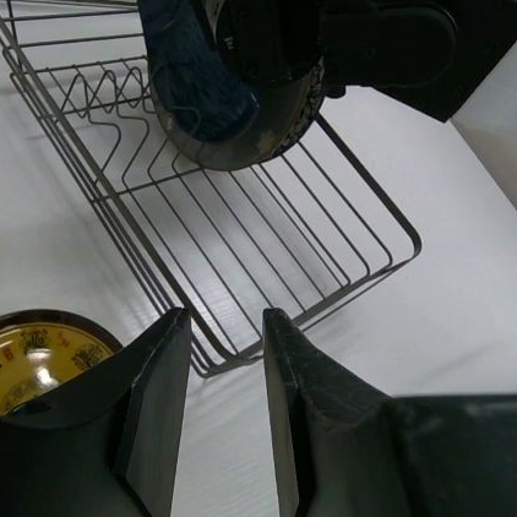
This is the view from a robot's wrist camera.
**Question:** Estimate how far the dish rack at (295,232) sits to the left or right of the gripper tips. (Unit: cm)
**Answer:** right: 6.7 cm

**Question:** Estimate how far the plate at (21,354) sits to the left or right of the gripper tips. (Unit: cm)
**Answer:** left: 16.6 cm

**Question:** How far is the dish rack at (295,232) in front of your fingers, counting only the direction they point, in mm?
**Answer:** about 295 mm

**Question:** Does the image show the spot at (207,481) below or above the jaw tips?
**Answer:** below

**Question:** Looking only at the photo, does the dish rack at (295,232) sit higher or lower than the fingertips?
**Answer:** higher

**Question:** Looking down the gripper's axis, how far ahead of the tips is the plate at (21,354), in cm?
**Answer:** about 9.7 cm

